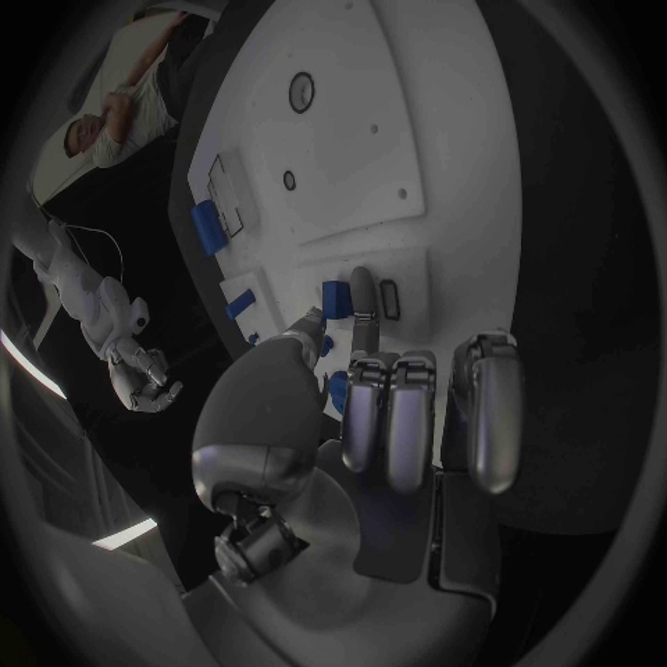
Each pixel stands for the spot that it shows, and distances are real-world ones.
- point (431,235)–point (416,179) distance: 27 mm
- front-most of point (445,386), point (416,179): point (416,179)
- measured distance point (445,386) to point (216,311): 565 mm
